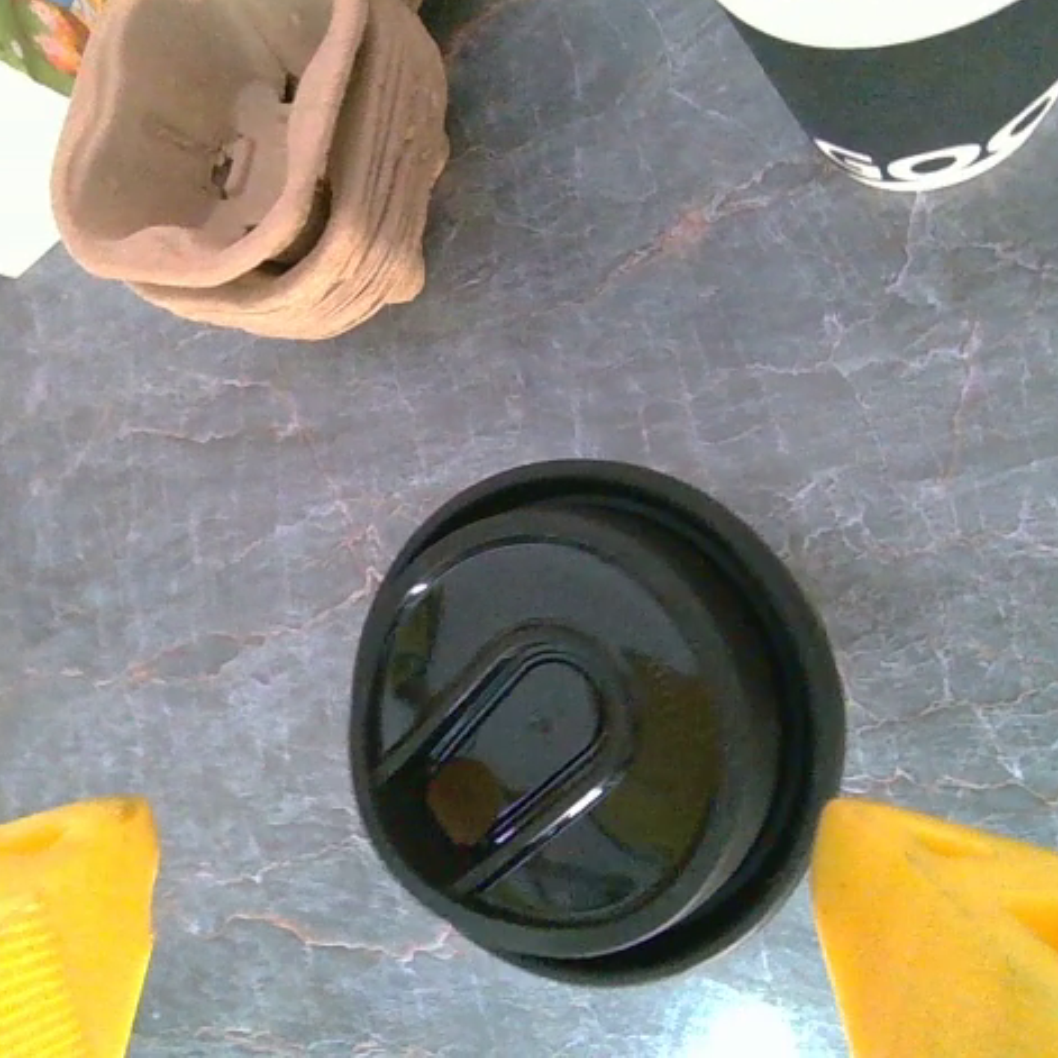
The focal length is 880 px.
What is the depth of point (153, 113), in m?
0.270
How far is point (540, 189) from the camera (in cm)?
28.4
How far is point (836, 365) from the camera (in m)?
0.237
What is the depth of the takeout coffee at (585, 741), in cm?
14.4
